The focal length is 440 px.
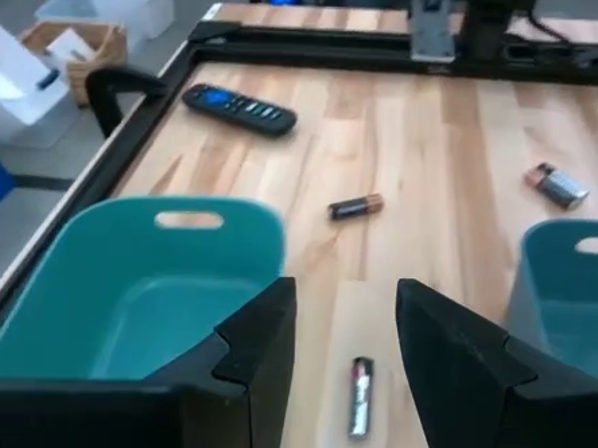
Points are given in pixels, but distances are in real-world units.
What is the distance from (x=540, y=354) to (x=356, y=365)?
236 millimetres

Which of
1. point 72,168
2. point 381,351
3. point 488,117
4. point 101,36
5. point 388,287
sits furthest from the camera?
point 101,36

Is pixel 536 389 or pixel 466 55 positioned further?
pixel 466 55

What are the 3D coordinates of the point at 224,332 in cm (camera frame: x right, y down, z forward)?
(-1.3, 1.8, 7.4)

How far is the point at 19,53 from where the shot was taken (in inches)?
74.07

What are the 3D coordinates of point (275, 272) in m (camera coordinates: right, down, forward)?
(-0.017, 0.035, 0.312)

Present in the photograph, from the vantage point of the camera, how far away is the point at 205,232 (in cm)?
31.6

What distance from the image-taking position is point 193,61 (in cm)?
57.6

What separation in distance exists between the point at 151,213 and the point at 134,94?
0.889ft

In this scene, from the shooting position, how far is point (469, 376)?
0.07 m

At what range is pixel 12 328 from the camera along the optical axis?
24.0cm

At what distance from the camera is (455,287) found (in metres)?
0.34

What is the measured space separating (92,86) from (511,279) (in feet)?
1.59

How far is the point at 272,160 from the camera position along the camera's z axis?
0.45 m

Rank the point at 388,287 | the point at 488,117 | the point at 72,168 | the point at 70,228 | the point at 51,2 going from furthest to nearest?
the point at 51,2
the point at 72,168
the point at 488,117
the point at 388,287
the point at 70,228

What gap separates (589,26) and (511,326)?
1.820 ft

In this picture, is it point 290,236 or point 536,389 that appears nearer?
point 536,389

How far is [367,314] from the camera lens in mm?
326

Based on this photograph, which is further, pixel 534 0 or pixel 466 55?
pixel 466 55

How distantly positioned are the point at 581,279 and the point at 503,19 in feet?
1.10

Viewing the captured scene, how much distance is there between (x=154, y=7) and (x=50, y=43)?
23.18 inches

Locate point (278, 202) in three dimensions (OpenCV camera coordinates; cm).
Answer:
(-1.9, -2.0, 40.8)

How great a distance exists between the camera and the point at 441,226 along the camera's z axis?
14.96 inches
